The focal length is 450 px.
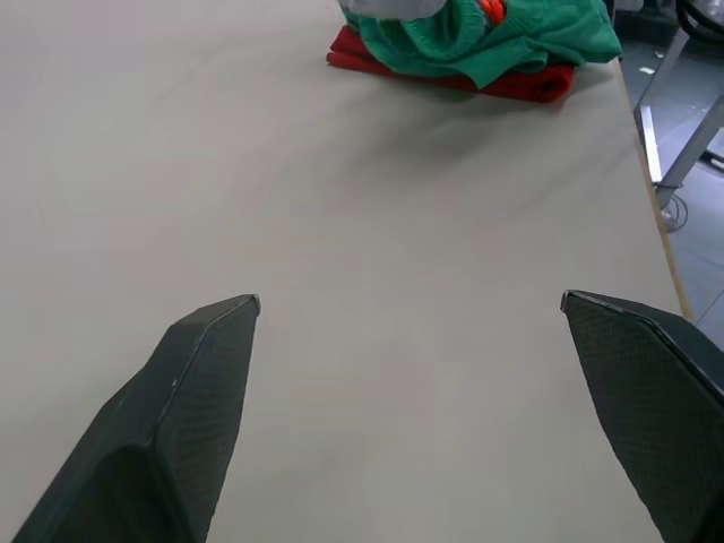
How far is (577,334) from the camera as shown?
0.315 ft

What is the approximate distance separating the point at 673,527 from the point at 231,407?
0.07 metres

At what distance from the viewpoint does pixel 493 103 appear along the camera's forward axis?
38.2cm

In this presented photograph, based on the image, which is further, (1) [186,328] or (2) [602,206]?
(2) [602,206]

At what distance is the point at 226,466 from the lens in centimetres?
7.8

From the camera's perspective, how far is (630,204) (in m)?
0.30

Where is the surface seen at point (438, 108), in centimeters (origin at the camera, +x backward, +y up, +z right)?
(-37.3, 13.8, 6.9)

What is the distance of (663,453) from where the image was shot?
6.8 centimetres

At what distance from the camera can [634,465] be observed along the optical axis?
2.96 inches

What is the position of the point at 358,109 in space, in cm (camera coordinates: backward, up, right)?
(-37.0, 13.6, 0.1)

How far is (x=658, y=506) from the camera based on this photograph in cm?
6.9

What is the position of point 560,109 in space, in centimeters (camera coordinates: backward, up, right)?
(-38.1, 14.2, 17.8)

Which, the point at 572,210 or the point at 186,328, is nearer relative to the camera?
the point at 186,328

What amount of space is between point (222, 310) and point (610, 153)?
0.36 meters

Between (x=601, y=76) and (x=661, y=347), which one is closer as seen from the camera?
(x=661, y=347)

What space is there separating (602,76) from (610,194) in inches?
7.73

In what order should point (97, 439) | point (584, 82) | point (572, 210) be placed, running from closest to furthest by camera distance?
point (97, 439) → point (572, 210) → point (584, 82)

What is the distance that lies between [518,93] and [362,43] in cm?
15.0

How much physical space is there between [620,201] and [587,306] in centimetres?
25.6

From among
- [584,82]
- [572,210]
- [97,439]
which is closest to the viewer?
[97,439]

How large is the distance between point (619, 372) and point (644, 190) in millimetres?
292

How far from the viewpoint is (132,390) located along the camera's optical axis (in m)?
0.06

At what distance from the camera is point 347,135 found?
34.2 centimetres
